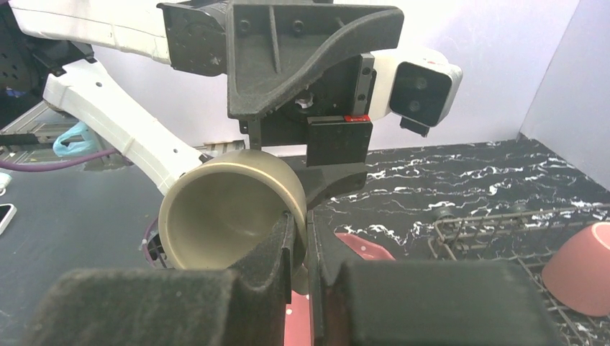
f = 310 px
Between point 397,178 and point 150,239, the more distant from the lens is point 397,178.
Between point 513,65 and point 107,29, the more distant from the lens is point 513,65.
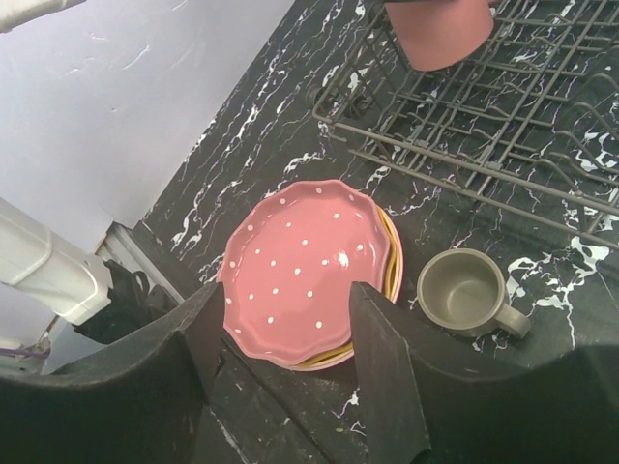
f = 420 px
Between point 60,83 and point 331,259, the more distant from the lens is point 60,83.
Between point 185,238 and point 508,168, the more distant from the lens is point 185,238.
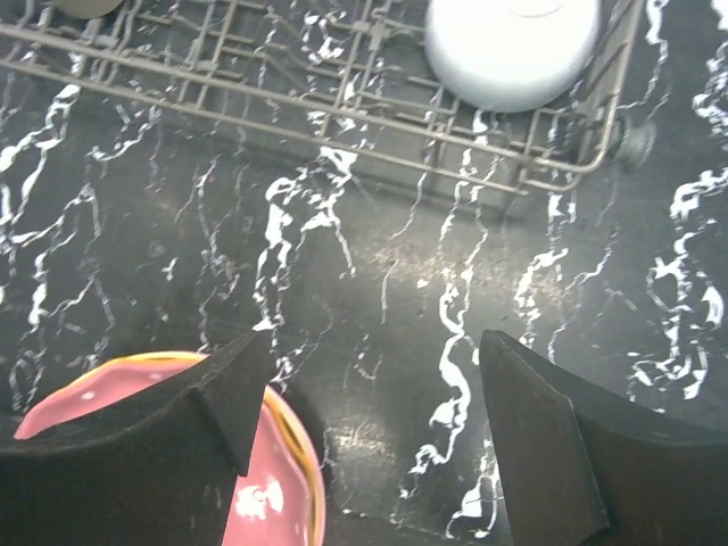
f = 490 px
Between point 84,445 and point 502,245, the more distant from the lens is point 502,245.
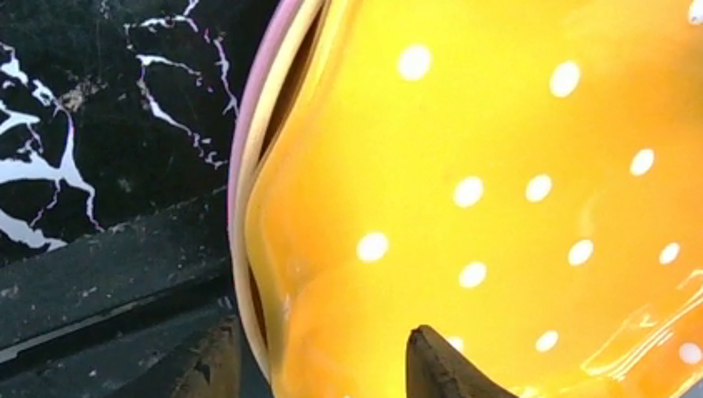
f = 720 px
Between point 602,207 and point 587,47, the more distant from the lens is point 602,207.
